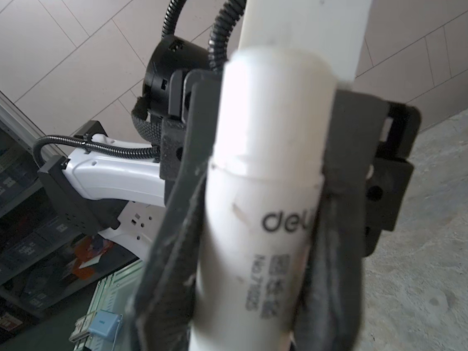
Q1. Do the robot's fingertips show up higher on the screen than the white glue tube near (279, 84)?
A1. nope

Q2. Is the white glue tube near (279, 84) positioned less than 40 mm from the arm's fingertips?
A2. nope

